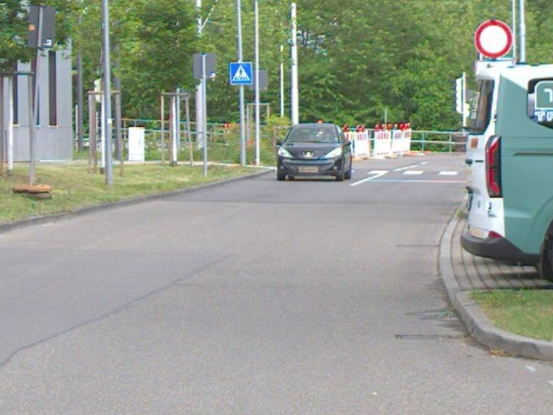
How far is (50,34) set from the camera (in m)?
50.9

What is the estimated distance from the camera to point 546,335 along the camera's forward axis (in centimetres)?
1923

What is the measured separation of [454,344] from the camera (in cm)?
2003

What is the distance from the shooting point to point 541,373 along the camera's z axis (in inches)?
675
